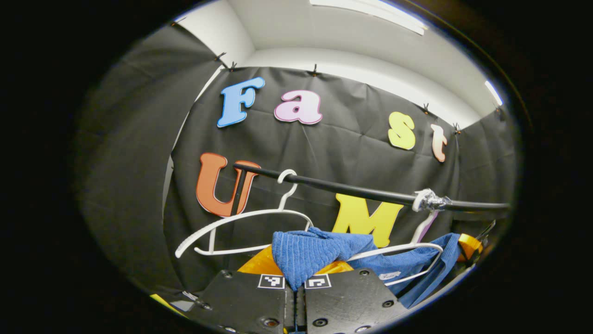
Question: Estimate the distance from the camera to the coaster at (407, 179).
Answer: This photo doesn't show any coaster.

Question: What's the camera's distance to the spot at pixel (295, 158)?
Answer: 55.6 centimeters

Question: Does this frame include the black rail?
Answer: Yes

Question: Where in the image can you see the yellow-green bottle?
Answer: I'd need a view that shows the yellow-green bottle, and this one doesn't.

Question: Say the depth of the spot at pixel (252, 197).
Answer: 52.7 centimeters

